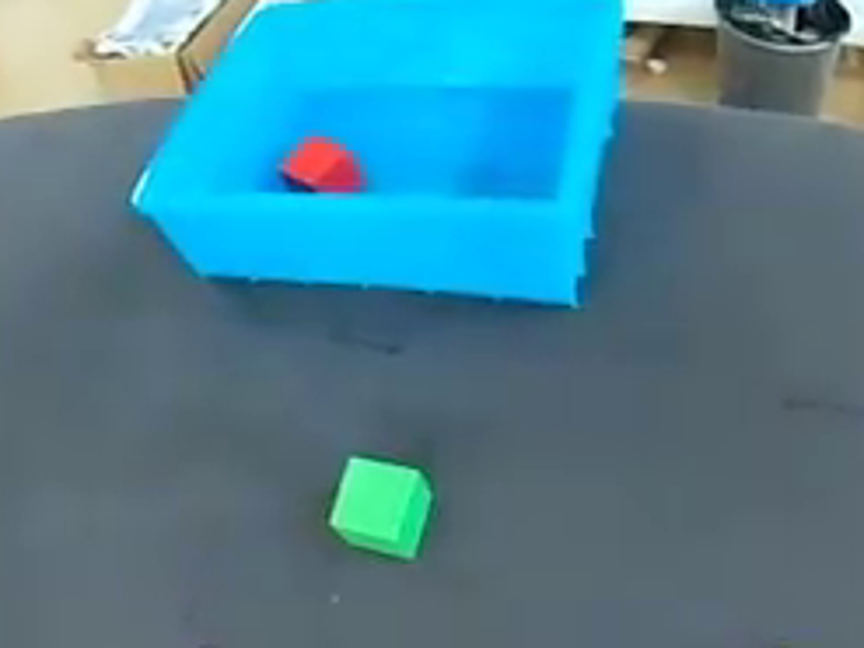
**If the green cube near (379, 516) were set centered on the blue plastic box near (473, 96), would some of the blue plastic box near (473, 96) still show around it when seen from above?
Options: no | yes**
yes

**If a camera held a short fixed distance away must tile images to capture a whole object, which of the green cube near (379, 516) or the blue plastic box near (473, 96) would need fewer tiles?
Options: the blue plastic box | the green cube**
the green cube

